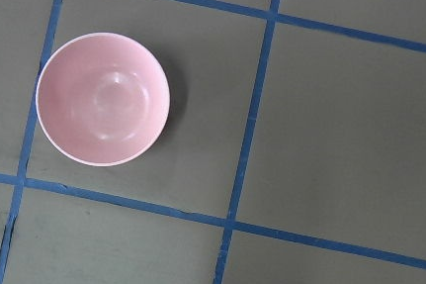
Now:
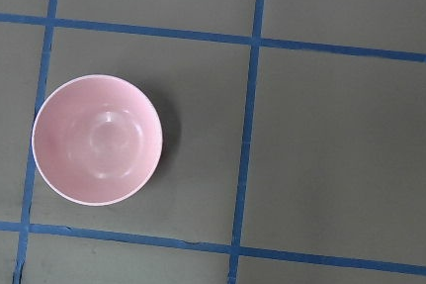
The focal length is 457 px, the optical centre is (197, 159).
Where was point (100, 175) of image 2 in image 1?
[102, 136]
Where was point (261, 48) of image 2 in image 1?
[277, 24]
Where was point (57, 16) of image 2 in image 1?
out of view
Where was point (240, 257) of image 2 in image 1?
[234, 232]
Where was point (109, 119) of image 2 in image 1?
[116, 80]
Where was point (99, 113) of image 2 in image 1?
[106, 73]
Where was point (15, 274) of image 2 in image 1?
[7, 227]
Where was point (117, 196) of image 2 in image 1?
[117, 159]
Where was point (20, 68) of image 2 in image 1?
[28, 18]
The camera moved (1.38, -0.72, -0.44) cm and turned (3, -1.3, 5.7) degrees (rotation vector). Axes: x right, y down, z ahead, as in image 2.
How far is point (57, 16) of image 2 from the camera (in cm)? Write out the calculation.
In image 1: out of view, so can't triangulate
Estimated depth ≈ 53.4 cm
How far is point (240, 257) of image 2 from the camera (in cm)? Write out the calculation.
In image 1: (234, 232)
Lens distortion: small
Corrected for the turn = (234, 232) rotated by (-3, 1.3, -5.7) degrees = (253, 252)
Shift in x = 253 − 240 = 13 px
Pixels from centre = 253 − 197 = 56 px
Depth = (focal length × move right − pixels from centre × move ahead) ÷ shift = (457 × 1.38 − 56 × (-0.44)) ÷ 13 = (630.66 − (-24.64)) ÷ 13 = 655.3 ÷ 13 = 50.4 cm
